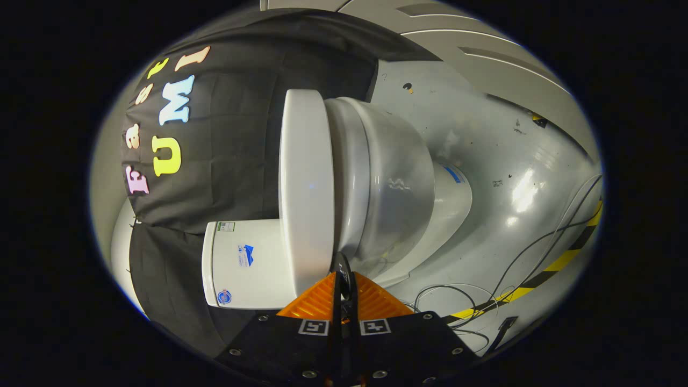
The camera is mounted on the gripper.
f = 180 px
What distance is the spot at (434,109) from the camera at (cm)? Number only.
44.2
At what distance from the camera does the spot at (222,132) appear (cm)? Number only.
68.6
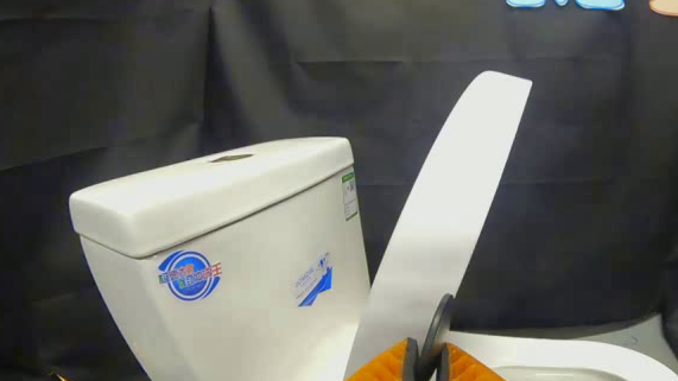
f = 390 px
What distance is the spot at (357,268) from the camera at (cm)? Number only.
46.6
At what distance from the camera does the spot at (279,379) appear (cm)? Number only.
28.6
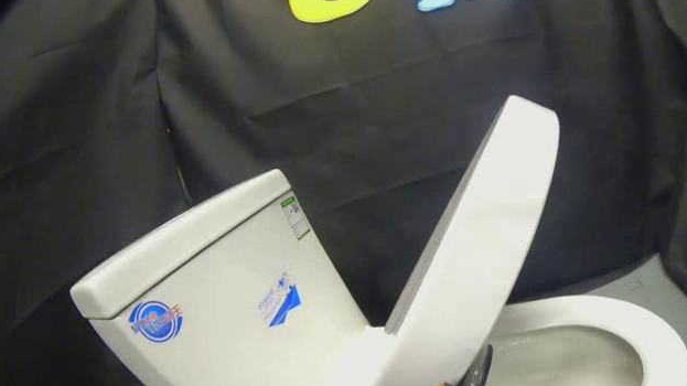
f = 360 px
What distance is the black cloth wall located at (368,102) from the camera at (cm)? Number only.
98.2
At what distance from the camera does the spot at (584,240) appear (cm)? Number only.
90.0
